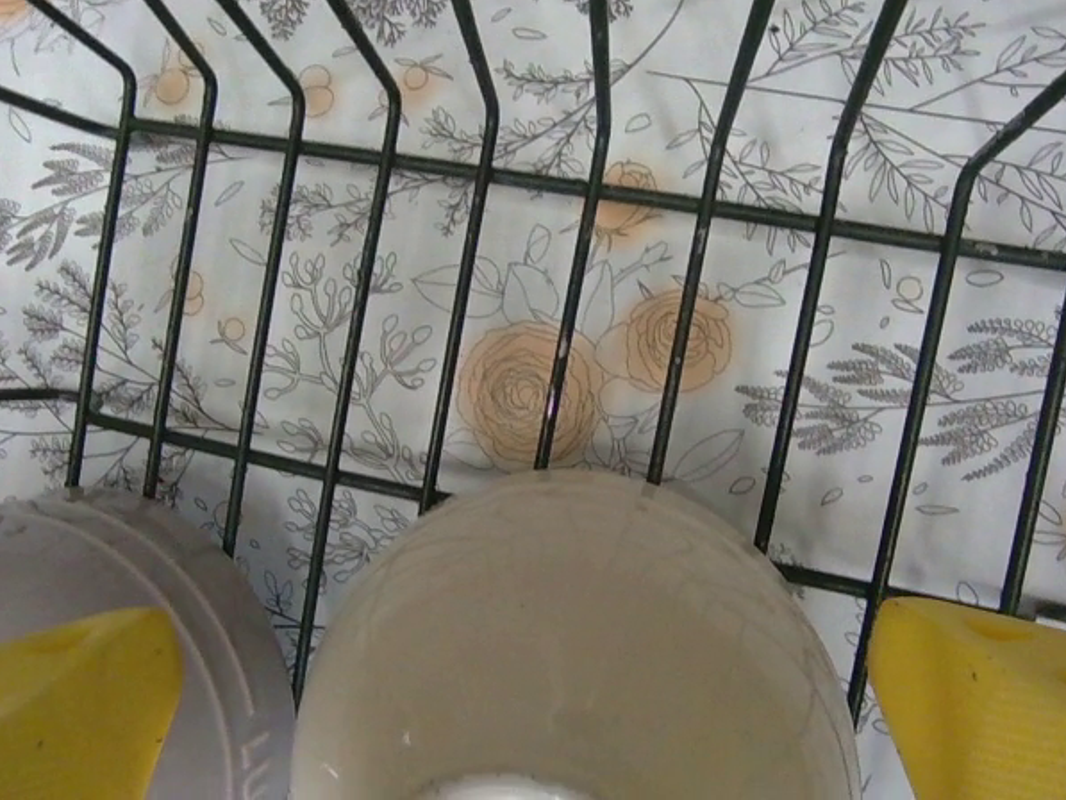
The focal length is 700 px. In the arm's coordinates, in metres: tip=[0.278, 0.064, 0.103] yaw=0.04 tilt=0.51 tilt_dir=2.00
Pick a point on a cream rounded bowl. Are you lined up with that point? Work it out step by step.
Cream rounded bowl: pixel (565, 641)
Going straight down, the gripper lands at: (536, 616)
Offset right in the image ≈ 0.004 m
Offset up in the image ≈ -0.003 m
Image right, in the arm's axes = (cos(yaw), sin(yaw)) = (cos(0.04), sin(0.04)) = (0.999, 0.040)
Image up, in the arm's axes = (-sin(yaw), cos(yaw)) = (-0.040, 0.999)
Move = offset right × image right + offset up × image up = 0.004 × (0.999, 0.040) + (-0.003) × (-0.040, 0.999) = (0.004, -0.003) m
New position = tip + move = (0.278, 0.064) + (0.004, -0.003) = (0.282, 0.061) m
Length of the move = √(0.004² + (-0.003)²) = 0.005 m
Lined up (within 0.02 m)? 0.005 < 0.02, so yes
